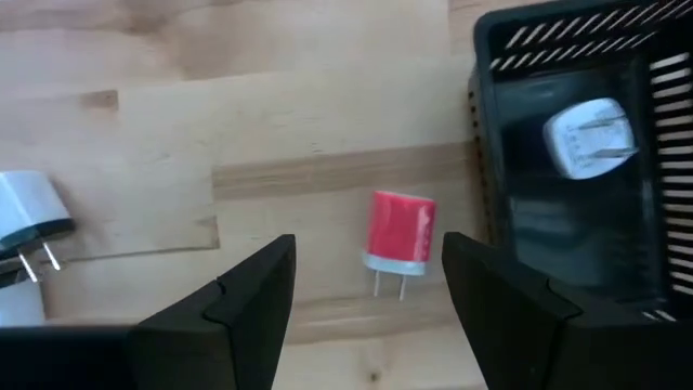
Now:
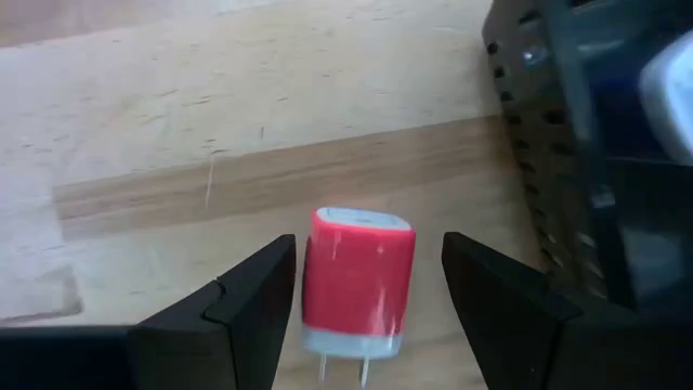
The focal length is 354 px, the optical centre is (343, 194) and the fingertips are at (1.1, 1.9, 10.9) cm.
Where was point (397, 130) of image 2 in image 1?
[419, 144]
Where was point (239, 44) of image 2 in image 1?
[333, 88]
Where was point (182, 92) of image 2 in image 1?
[296, 114]
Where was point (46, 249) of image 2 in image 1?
[201, 205]
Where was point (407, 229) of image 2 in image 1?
[431, 200]
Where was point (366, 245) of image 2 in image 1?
[409, 206]
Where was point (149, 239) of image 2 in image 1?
[269, 203]
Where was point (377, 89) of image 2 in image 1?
[408, 118]
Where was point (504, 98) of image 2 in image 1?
[475, 125]
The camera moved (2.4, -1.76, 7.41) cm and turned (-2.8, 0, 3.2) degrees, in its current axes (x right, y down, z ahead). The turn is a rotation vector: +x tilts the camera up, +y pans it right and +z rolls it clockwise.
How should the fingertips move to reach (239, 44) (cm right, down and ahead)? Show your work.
In image 1: (333, 88)
Lens distortion: small
With the camera's turn undone = (333, 88) rotated by (2.8, 0, -3.2) degrees = (326, 70)
Parallax in x = 326 - 239 = 87 px
Pixels from centre = 326 - 343 = -17 px
Depth = (focal length * move right - pixels from centre * move ahead) / parallax = (354 * 2.4 - (-17) * 7.41) / 87 = (849.6 - (-125.97)) / 87 = 975.57 / 87 = 11.2 cm
Right of the camera = (x - centre x) * depth / focal length = (239 - 343) * 11.2 / 354 = -3.3 cm
Down from the camera = (y - centre y) * depth / focal length = (44 - 194) * 11.2 / 354 = -4.7 cm
From the fingertips = (right, down, depth) - fingertips = (-3.3, -4.7, 11.2) - (1.1, 1.9, 10.9) = (-4.4, -6.6, 0.3) cm
Between the fingers? no
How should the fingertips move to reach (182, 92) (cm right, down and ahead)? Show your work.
In image 1: (296, 114)
Lens distortion: small
With the camera's turn undone = (296, 114) rotated by (2.8, 0, -3.2) degrees = (290, 98)
Parallax in x = 290 - 182 = 108 px
Pixels from centre = 290 - 343 = -53 px
Depth = (focal length * move right - pixels from centre * move ahead) / parallax = (354 * 2.4 - (-53) * 7.41) / 108 = (849.6 - (-392.73)) / 108 = 1242.33 / 108 = 11.5 cm
Right of the camera = (x - centre x) * depth / focal length = (182 - 343) * 11.5 / 354 = -5.2 cm
Down from the camera = (y - centre y) * depth / focal length = (92 - 194) * 11.5 / 354 = -3.3 cm
From the fingertips = (right, down, depth) - fingertips = (-5.2, -3.3, 11.5) - (1.1, 1.9, 10.9) = (-6.3, -5.2, 0.6) cm
Between the fingers? no
